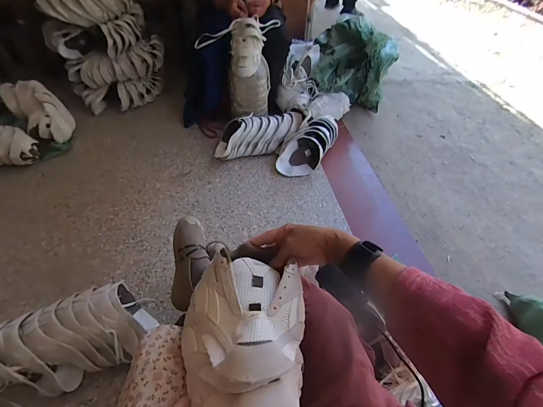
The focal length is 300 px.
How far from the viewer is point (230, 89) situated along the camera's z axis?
1387 millimetres

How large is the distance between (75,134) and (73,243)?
69.8 centimetres

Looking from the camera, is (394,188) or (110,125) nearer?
(394,188)

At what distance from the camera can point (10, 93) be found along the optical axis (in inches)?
54.98

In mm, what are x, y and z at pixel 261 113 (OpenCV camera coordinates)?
(-50, -443, 1457)

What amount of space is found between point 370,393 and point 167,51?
1.925 metres

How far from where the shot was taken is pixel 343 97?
1.588 meters

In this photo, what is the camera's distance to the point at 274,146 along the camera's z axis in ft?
4.461

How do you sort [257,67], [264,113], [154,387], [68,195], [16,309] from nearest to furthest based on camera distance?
[154,387] → [16,309] → [68,195] → [257,67] → [264,113]

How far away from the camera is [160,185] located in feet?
4.028

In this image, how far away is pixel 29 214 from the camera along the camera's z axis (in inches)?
43.14

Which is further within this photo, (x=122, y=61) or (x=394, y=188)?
(x=122, y=61)

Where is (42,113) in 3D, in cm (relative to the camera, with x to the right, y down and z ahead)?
(-102.1, -40.3, 132.5)

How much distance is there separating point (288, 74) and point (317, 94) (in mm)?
189

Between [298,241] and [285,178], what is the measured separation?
84.1 centimetres

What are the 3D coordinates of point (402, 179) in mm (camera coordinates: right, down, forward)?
(590, -109, 1340)

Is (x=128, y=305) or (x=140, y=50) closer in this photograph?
(x=128, y=305)

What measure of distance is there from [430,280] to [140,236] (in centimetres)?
95.2

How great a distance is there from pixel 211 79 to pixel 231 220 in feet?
2.432

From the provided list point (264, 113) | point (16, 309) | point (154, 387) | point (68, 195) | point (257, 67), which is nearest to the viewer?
point (154, 387)

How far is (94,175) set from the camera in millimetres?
1249

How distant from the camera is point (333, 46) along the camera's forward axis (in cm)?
168.2

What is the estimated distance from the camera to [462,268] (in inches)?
41.50
